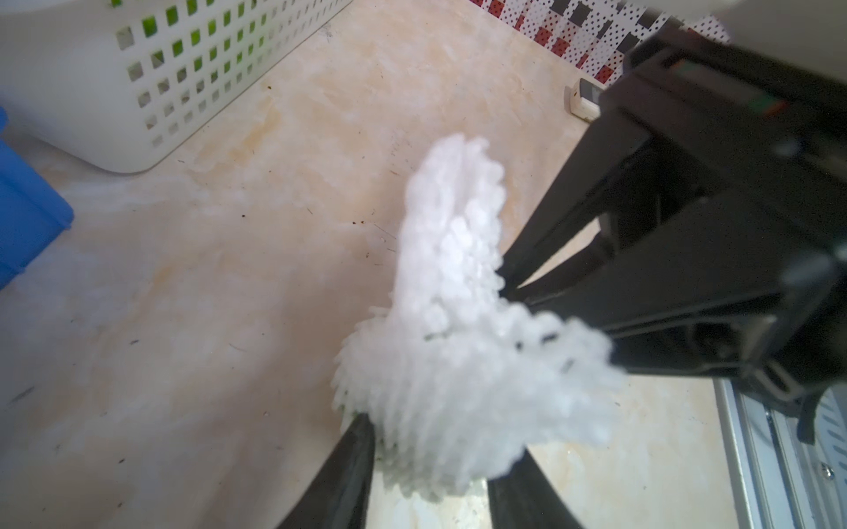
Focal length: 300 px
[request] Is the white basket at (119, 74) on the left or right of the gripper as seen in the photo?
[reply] Left
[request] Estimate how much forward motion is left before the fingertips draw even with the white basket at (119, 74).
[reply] 3 inches
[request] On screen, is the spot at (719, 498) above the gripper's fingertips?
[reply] No
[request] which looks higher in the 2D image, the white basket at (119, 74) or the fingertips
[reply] The white basket at (119, 74)
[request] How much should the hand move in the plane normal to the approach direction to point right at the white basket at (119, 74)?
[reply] Left 5 inches / up 4 inches
